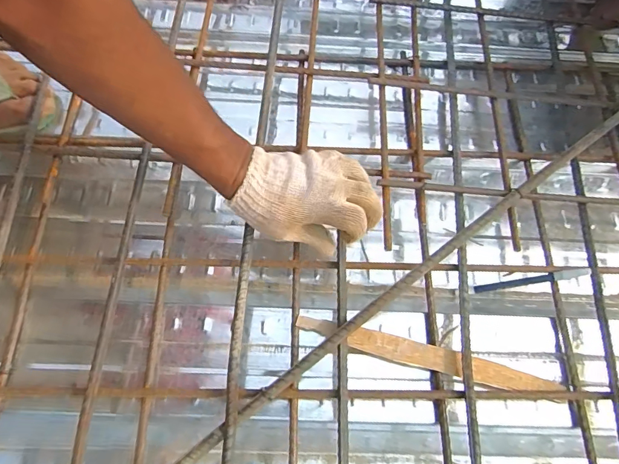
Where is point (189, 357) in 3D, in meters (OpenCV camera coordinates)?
(-0.130, 0.136, 0.467)

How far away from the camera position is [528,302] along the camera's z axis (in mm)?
547

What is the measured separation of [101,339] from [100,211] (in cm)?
21.7

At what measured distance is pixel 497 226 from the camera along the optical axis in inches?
23.55

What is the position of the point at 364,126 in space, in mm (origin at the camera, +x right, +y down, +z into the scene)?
(80, -153, 626)

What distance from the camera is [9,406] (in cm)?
44.7

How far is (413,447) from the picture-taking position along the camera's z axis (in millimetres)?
488

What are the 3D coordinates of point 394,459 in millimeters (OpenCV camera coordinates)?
(96, 256, 487)

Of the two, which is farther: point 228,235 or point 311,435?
point 228,235

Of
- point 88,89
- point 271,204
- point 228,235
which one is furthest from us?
point 228,235

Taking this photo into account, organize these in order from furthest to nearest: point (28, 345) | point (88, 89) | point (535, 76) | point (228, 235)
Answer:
point (535, 76)
point (228, 235)
point (28, 345)
point (88, 89)

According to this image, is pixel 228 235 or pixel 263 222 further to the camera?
pixel 228 235

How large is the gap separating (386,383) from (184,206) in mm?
351

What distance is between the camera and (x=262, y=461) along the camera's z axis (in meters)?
0.477

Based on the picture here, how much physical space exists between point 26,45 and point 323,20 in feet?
1.751

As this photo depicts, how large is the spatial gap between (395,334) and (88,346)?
341 millimetres

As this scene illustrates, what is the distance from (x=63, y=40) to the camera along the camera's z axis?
30.7 centimetres

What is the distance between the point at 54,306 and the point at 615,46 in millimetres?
949

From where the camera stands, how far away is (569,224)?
1.980 feet

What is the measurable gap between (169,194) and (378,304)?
27.7 cm

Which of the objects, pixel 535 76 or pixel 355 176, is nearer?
pixel 355 176

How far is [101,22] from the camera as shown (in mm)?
307

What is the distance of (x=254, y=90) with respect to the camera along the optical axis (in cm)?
62.1
